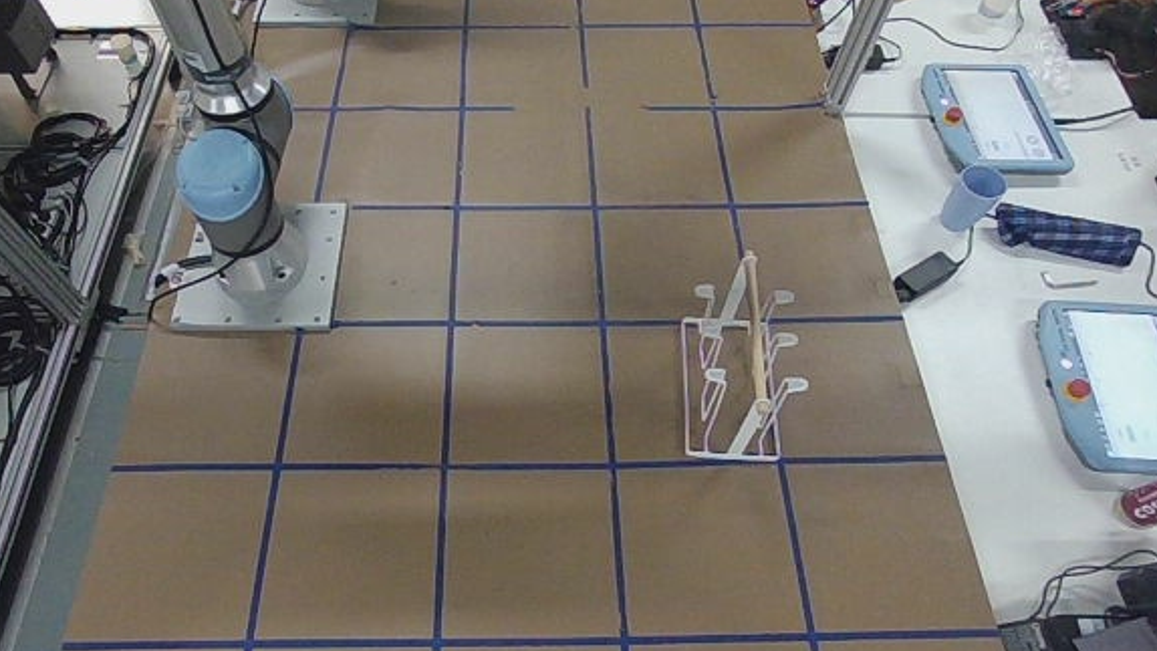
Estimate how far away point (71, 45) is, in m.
2.499
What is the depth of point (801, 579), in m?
0.976
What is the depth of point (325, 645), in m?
0.943
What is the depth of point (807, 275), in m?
1.221
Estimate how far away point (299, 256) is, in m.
1.200
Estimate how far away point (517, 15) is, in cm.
155.9
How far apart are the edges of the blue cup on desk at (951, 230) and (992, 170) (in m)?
0.121
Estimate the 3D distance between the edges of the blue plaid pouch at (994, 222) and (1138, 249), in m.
0.241
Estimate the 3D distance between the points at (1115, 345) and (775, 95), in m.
0.716
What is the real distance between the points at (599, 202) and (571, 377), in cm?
35.5
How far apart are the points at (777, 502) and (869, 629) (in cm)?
19.0
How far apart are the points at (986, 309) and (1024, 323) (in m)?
0.061
